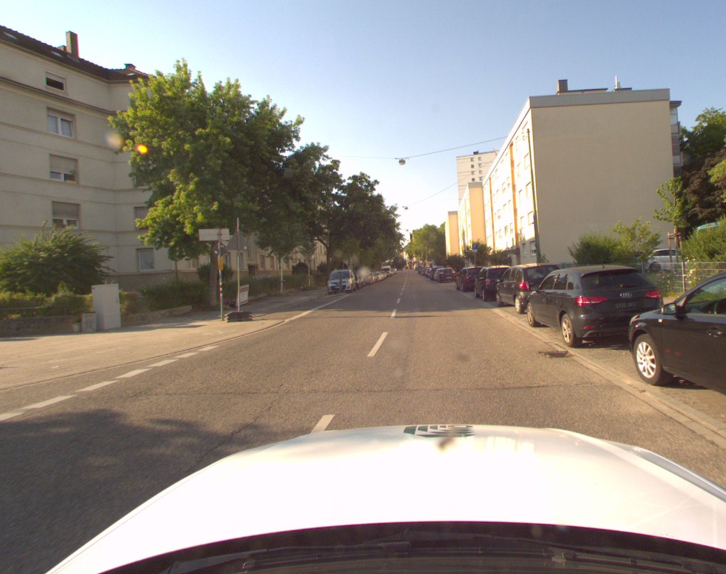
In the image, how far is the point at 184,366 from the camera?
26.1 feet

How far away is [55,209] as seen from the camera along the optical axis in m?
30.9

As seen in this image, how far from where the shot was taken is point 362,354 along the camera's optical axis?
8047 mm

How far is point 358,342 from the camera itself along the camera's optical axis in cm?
967

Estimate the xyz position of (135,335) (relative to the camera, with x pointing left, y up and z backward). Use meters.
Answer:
(6.26, -1.33, -13.35)

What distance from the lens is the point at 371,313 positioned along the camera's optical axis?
15915mm

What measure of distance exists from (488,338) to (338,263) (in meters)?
64.6

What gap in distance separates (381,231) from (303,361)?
38.4m

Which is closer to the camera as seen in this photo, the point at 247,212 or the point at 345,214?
the point at 247,212

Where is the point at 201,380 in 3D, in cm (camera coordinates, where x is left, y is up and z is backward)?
(231, -135, -683)

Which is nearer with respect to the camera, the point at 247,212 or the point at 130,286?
the point at 247,212

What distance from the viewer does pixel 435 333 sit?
10280 mm

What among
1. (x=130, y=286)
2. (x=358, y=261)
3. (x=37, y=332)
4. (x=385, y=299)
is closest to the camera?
(x=37, y=332)

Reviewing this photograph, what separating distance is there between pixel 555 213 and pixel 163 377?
3500cm

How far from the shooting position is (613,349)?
6992 millimetres

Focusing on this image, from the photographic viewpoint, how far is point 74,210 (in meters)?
31.8

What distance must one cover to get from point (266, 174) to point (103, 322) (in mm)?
9536

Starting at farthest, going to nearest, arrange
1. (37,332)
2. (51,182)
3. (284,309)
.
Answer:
(51,182) > (284,309) > (37,332)

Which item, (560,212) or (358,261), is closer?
(560,212)

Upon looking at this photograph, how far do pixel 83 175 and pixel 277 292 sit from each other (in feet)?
49.0

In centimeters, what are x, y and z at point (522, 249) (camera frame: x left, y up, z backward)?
(-1715, 390, -4251)

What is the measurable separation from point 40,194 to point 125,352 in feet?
83.2

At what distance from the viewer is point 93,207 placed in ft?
107
